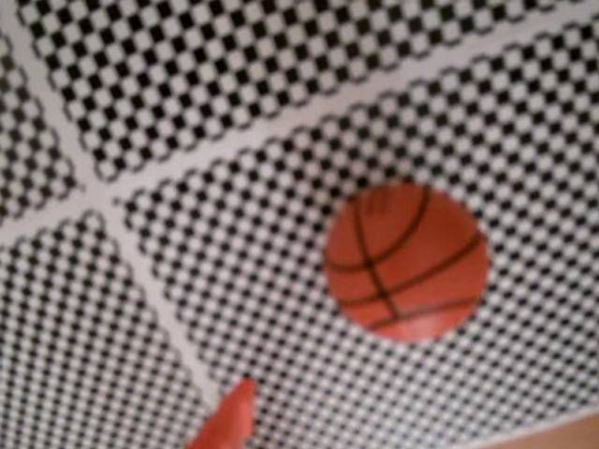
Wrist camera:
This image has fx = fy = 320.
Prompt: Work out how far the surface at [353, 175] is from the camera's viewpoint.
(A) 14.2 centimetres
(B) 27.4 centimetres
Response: A

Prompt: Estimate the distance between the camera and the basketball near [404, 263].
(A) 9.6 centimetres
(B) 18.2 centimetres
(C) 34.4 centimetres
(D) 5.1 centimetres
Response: A

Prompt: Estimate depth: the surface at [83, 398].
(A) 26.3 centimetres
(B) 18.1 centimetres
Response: B

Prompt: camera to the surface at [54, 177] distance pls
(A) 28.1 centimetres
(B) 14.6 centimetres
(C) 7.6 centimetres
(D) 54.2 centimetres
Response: B

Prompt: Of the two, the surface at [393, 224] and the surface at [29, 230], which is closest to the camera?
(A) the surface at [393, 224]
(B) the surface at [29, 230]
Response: A

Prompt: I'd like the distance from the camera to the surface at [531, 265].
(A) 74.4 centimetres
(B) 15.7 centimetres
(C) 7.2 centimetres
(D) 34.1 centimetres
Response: B

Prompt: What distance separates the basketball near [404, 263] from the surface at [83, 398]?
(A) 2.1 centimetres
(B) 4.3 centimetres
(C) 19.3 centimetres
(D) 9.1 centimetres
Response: C

